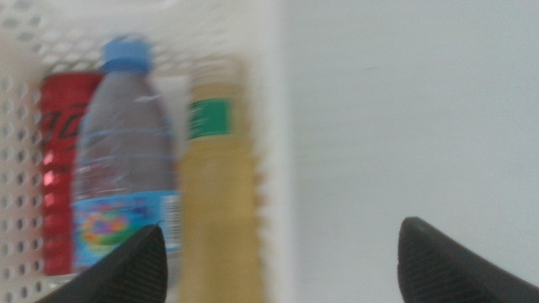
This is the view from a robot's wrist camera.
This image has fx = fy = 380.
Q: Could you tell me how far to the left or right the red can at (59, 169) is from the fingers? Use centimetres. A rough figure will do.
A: 16 cm to the left, more or less.
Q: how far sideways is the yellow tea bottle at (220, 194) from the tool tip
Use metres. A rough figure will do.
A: 0.04 m to the left.
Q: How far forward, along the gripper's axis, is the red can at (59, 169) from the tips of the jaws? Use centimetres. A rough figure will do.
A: Still 16 cm.
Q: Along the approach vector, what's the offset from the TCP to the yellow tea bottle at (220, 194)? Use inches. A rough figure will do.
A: That'd be 5 in.
